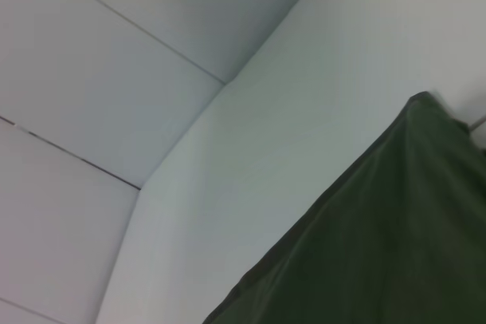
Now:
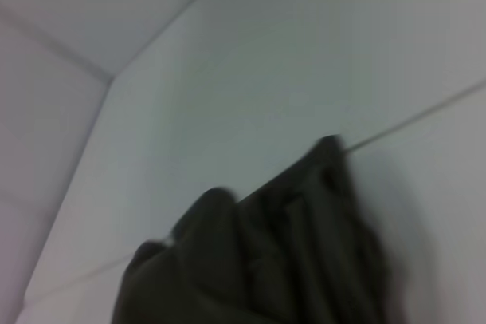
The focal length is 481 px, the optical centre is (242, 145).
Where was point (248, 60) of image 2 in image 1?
[257, 149]
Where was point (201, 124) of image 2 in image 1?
[222, 214]
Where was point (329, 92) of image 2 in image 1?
[328, 165]
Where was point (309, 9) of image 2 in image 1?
[305, 96]
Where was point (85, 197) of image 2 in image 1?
[121, 303]
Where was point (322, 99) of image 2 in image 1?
[323, 173]
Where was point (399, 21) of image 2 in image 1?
[379, 95]
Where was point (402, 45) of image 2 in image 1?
[384, 114]
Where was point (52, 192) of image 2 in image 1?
[90, 304]
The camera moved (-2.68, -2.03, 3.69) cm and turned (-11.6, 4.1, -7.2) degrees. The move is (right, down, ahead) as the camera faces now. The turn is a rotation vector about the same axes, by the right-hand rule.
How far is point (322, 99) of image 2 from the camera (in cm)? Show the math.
In image 1: (323, 173)
Lens distortion: small
Without the rotation = (323, 173) rotated by (11.6, -4.1, 7.2) degrees = (290, 83)
Disparity in x = 290 - 322 = -32 px
Pixels from centre = 290 - 242 = 48 px
Depth = (focal length * move right - pixels from centre * move ahead) / disparity = (481 * (-2.68) - 48 * 3.69) / (-32) = (-1289.08 - 177.12) / (-32) = -1466.2 / (-32) = 45.8 cm
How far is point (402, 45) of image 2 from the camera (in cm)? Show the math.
In image 1: (384, 114)
Lens distortion: small
Without the rotation = (384, 114) rotated by (11.6, -4.1, 7.2) degrees = (360, 32)
Disparity in x = 360 - 402 = -42 px
Pixels from centre = 360 - 242 = 118 px
Depth = (focal length * move right - pixels from centre * move ahead) / disparity = (481 * (-2.68) - 118 * 3.69) / (-42) = (-1289.08 - 435.42) / (-42) = -1724.5 / (-42) = 41.1 cm
